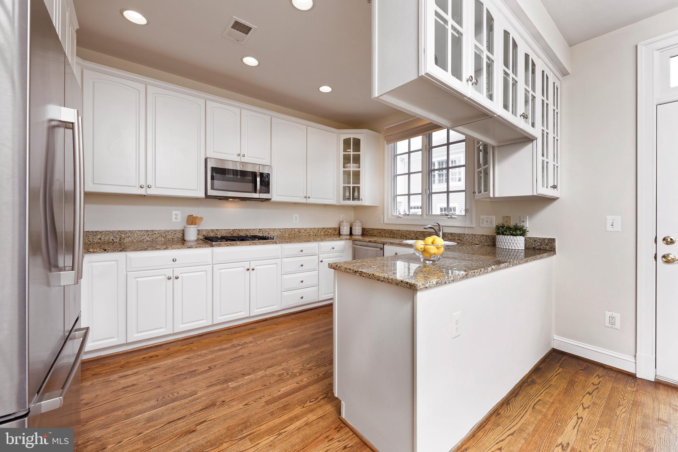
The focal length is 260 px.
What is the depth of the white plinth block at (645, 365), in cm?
202.7
